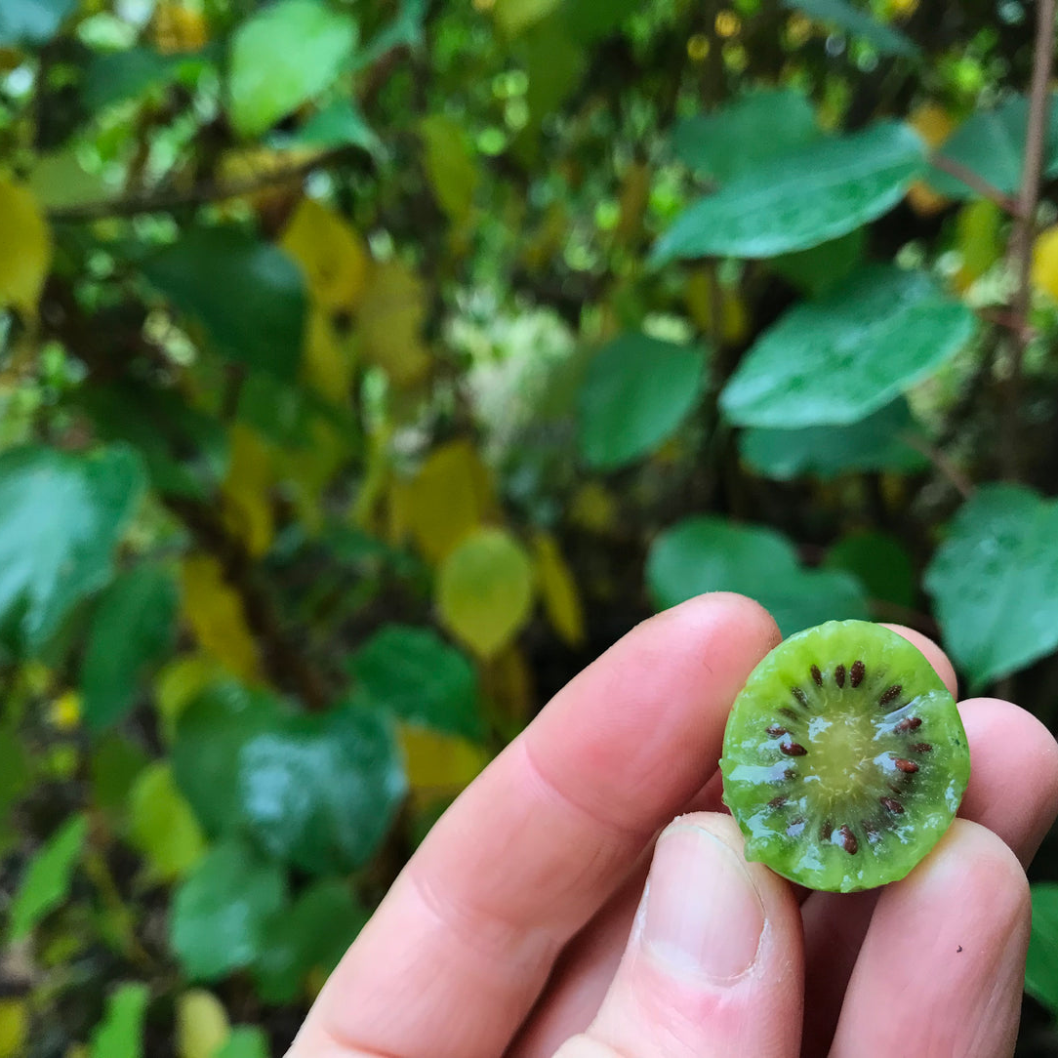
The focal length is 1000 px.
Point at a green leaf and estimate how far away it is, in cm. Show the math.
Location: (798, 198)
Endpoints: (651, 257), (922, 149)
Apparent size = √((922 - 651)² + (257 - 149)²) = 292 px
Real size ≈ 9.5 cm
Distance from the camera = focal length × real size / apparent size = 1000 × 9.5 / 292 = 32.5 cm
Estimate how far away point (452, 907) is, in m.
0.334
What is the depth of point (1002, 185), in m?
0.341
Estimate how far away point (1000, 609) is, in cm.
31.9
